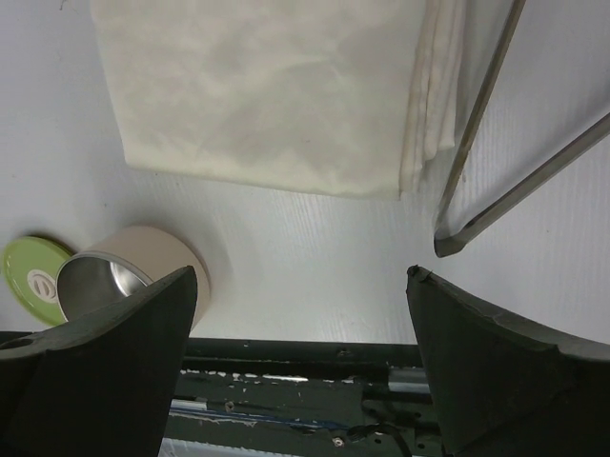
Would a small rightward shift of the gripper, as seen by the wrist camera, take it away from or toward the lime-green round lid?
away from
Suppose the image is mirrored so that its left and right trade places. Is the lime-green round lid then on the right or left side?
right
